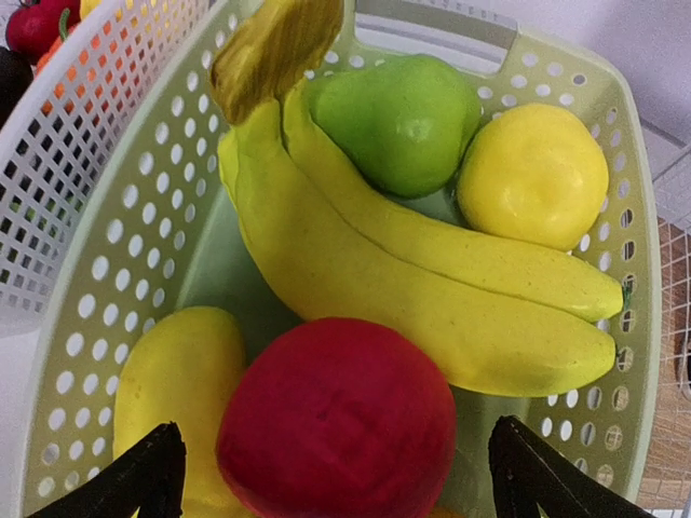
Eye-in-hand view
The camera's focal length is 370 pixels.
Q1. How big a vertical shift, in the tool frame, aims the gripper at the green basket at (637, 227) (cm)? Format: JSON Count up as positive.
A1. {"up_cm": 4.8}

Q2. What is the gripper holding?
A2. Nothing

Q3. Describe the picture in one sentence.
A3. A pale plastic basket with holes holds yellow bananas, a green pear, a large round red item and other yellow fruit, with two dark gripper tips at the bottom edge.

Q4. From the wrist cam's point of view, where is the pear at (405, 120) relative to the gripper's aim, horizontally and vertically (cm)? Format: JSON Positive means right and up.
A4. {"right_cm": 3.0, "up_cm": 7.5}

Q5. which direction should the robot hand go, and how much, to face the bananas at (432, 281) straight on
(Unit: cm) Format: JSON Count right and up as positive.
A5. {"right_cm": 3.6, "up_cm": 2.2}

Q6. To point the jaws dead-on at the lemon at (534, 174), how much should they move horizontally and vertically in the gripper's own frame (cm)? Format: JSON Use signs: + is right and up.
A6. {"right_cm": 8.2, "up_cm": 6.0}

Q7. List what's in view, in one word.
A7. Fruit

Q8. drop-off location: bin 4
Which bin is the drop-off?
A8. Bin 4

